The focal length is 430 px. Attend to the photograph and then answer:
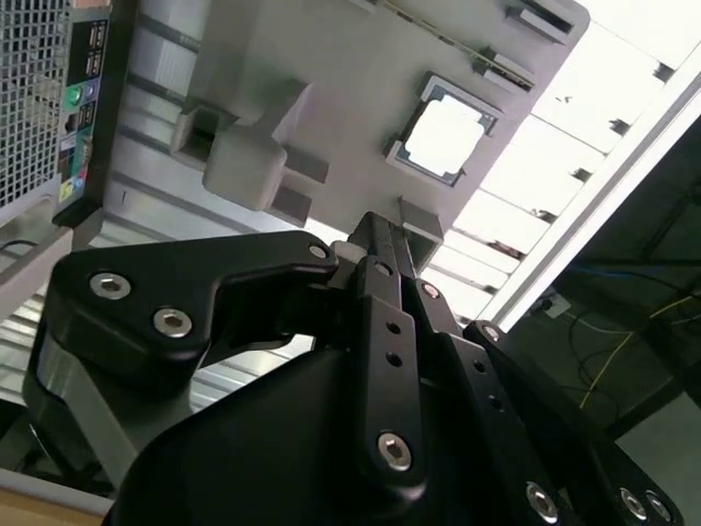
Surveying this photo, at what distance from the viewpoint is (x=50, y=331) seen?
7.1 centimetres

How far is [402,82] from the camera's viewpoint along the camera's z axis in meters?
0.29

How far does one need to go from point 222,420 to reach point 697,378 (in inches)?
59.29

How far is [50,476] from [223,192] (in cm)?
237.5

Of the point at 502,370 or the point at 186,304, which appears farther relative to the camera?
the point at 502,370

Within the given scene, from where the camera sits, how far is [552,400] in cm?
9.9

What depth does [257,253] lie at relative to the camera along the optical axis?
9.9 cm

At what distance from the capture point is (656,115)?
0.985 ft

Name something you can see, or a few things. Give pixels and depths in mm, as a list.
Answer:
- cpu [448, 139]: 294 mm
- fixture [362, 77]: 289 mm

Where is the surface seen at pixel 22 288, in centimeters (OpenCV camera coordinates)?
(-20.3, 1.7, 26.6)

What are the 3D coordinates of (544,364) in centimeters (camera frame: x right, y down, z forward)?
(70.3, 37.1, 154.6)

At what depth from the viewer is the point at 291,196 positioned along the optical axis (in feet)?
1.07

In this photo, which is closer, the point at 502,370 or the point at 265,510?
the point at 265,510

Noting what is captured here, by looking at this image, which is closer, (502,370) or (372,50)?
(502,370)

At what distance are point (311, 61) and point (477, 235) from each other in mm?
184

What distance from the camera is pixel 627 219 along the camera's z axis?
119.4 cm

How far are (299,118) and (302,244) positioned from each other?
8.58 inches

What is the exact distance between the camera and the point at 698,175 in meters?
1.12
